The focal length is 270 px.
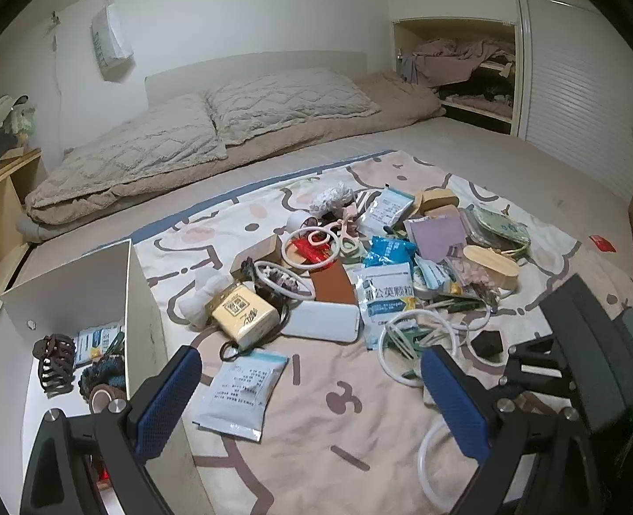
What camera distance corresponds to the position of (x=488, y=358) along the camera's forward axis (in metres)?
0.23

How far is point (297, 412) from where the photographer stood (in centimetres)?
21.0

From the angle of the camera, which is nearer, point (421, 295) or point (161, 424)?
point (161, 424)

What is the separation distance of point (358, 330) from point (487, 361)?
0.487ft

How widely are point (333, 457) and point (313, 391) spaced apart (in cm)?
6.6

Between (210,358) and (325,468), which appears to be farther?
(210,358)

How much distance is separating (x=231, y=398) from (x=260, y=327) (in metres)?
0.08

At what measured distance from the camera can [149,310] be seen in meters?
0.24

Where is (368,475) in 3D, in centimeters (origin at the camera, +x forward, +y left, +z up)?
(16.2, -4.3, -17.4)

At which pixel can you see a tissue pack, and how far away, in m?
(244, 316), 0.263 m

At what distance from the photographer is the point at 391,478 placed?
15.8 centimetres

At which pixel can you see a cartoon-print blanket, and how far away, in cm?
(312,411), 21.1 cm

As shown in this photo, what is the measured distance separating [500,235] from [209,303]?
42.3 cm

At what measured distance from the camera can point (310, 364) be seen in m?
0.25

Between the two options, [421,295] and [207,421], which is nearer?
[207,421]

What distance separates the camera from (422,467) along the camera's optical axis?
16.0cm

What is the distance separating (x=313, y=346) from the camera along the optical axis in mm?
264

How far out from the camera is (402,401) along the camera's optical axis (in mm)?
211

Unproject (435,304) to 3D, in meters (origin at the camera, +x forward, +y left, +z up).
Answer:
(0.282, -0.135, -0.052)
